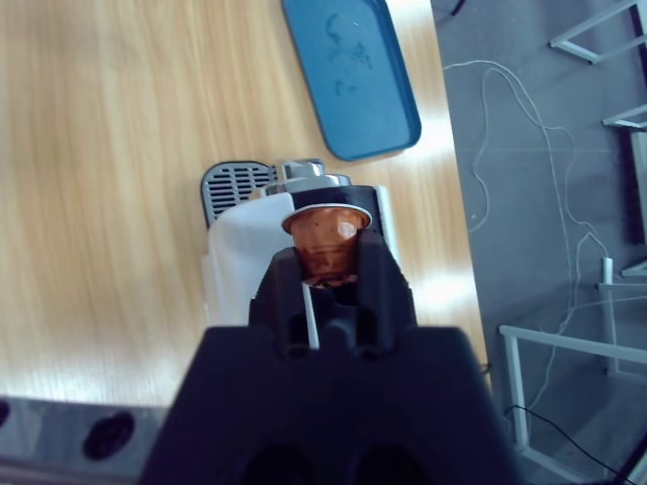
distance camera to pixel <631, 282>: 2.59 meters
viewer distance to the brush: can't see any brush
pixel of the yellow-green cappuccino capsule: not in frame
can see the copper-orange capsule: yes
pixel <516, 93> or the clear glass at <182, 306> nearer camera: no clear glass in view
